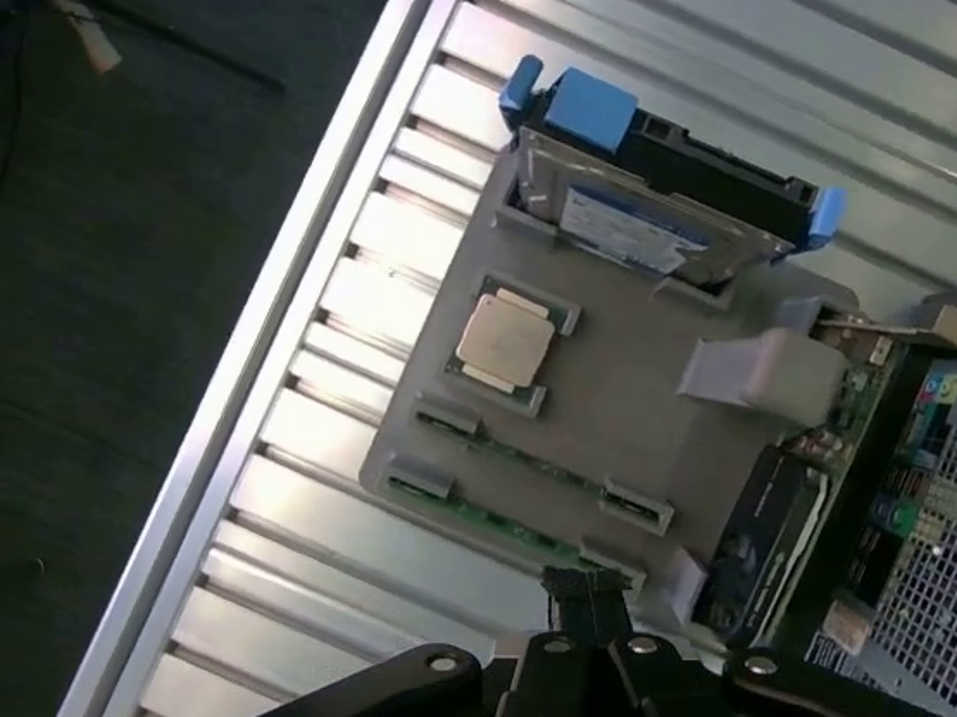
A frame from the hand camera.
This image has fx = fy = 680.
- If the blue-framed hard drive swapped spots with whatever lies at the centre of the frame, would the blue-framed hard drive head left or right?
- Left
- Taking x to grow rightward, would the offset dx = x_object - x_centre for the blue-framed hard drive be negative or positive?
- Positive
